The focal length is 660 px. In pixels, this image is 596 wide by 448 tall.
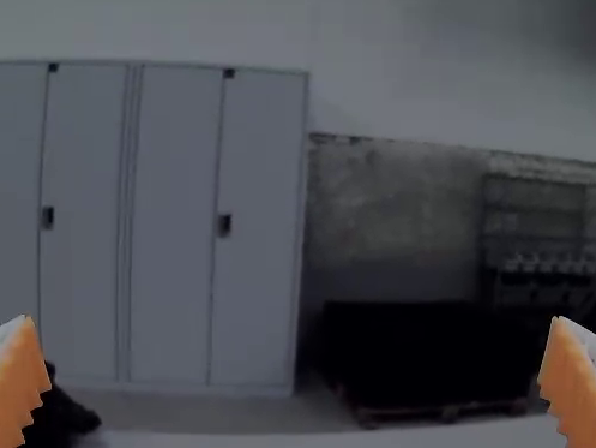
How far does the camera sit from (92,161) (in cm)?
348.1

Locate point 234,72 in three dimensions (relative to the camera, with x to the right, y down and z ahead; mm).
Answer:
(-353, -838, 3581)

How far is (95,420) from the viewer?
1.152m

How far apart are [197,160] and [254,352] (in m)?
1.136

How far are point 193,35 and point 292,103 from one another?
70.6 centimetres

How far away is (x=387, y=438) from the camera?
127.7 cm

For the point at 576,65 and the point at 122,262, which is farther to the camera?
the point at 576,65

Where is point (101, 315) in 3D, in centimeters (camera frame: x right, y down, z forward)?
(-111.3, 51.4, 357.3)

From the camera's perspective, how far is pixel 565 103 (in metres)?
4.441

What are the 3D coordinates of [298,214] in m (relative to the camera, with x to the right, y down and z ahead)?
(0.000, -0.054, 3.713)

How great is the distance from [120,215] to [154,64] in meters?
0.856

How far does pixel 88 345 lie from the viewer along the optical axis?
357.4 centimetres

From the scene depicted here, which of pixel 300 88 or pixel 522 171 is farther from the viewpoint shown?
pixel 522 171

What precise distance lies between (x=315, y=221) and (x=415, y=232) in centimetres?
68.1

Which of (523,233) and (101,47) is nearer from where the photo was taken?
(101,47)

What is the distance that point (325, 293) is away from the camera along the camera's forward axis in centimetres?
427.1

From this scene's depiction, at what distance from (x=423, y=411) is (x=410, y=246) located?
1.285m

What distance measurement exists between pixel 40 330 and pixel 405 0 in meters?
3.086

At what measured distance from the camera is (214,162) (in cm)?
360.3

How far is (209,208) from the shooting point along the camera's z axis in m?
3.624

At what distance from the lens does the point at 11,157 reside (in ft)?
11.132
